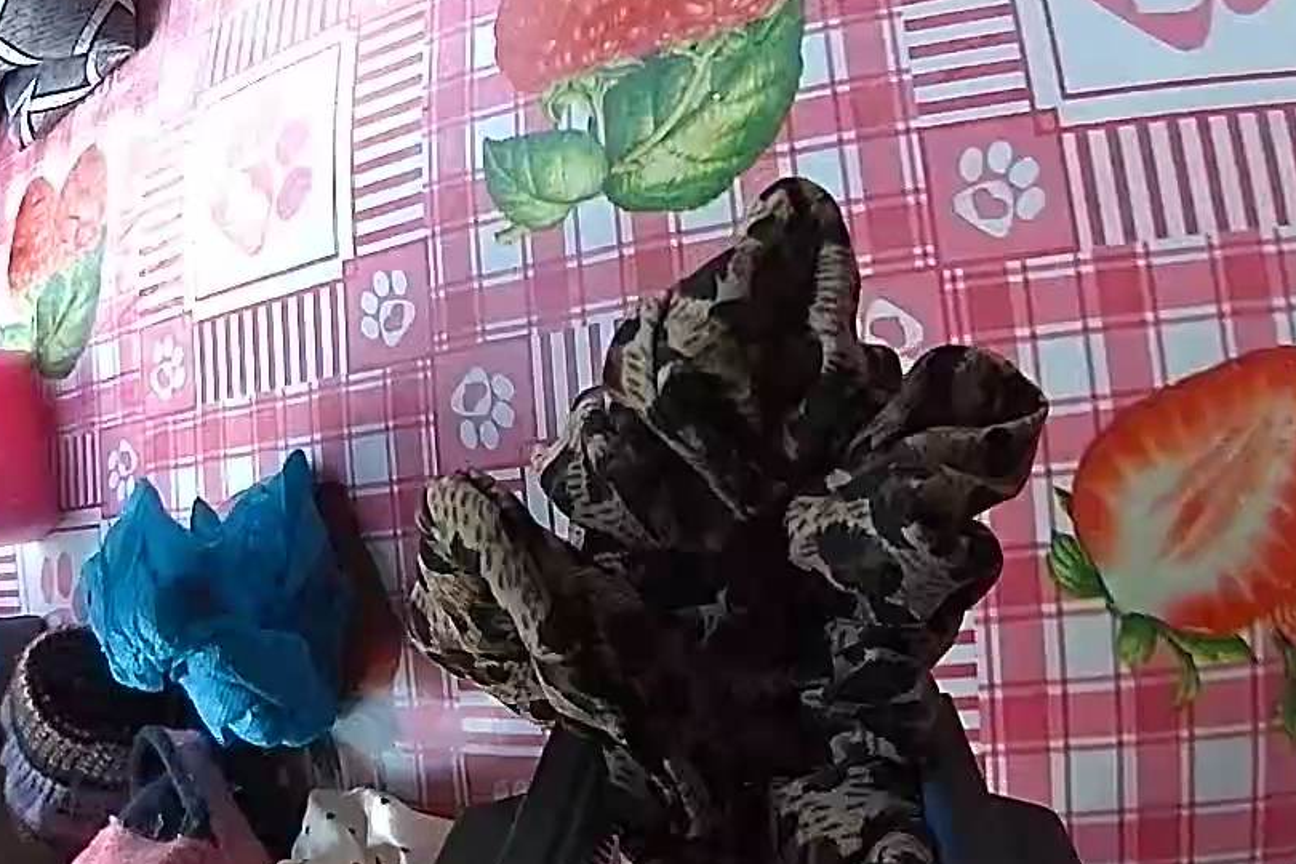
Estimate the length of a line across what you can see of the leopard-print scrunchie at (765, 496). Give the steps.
True size: about 6.0 cm
Opposite edges: (411, 600), (948, 648)
Size in the image = sqrt((948 - 411)^2 + (648 - 600)^2) = 539 px
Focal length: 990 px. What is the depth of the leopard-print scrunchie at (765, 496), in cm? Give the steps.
Depth = focal length * true size / size in the image = 990 * 6.0 / 539 = 11.0 cm
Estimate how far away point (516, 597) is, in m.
0.096
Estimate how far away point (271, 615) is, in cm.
19.9
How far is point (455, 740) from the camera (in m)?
0.227
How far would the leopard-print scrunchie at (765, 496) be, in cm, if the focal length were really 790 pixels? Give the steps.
Depth = focal length * true size / size in the image = 790 * 6.0 / 539 = 8.8 cm
